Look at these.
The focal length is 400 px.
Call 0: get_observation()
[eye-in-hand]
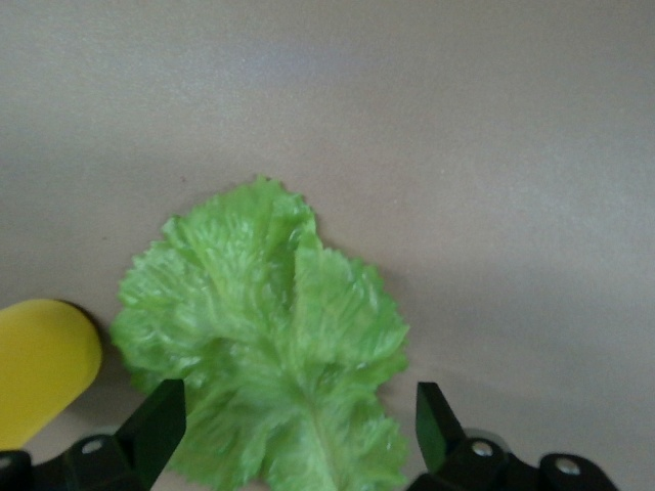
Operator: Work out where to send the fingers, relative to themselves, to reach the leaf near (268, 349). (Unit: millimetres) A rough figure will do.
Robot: Left 15 millimeters, then up 17 millimeters, then forward 2 millimeters.
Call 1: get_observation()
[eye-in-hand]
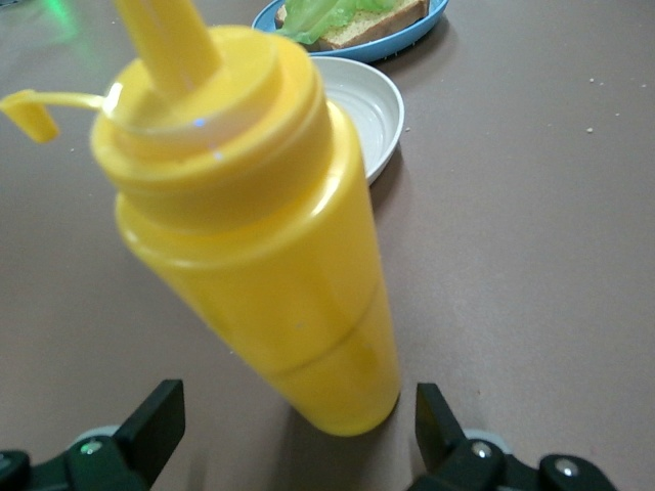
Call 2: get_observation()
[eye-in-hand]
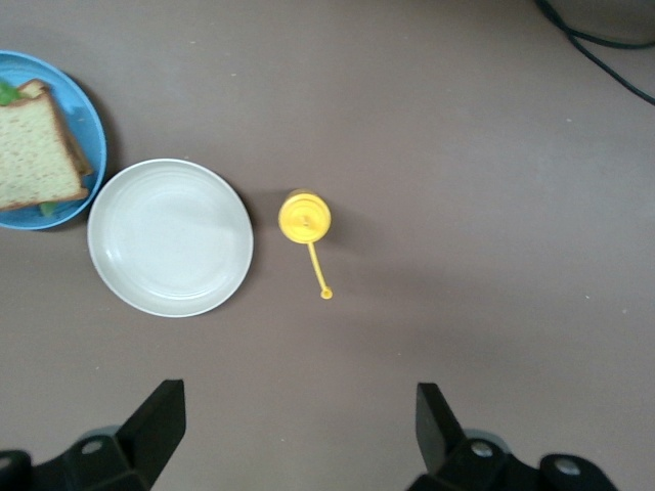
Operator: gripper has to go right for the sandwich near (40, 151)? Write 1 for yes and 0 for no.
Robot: 0
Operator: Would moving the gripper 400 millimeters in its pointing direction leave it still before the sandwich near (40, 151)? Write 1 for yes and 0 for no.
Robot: 0
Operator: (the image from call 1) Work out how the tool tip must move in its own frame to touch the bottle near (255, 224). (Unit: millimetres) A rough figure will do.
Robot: Left 1 millimeter, then up 75 millimeters, then back 96 millimeters.
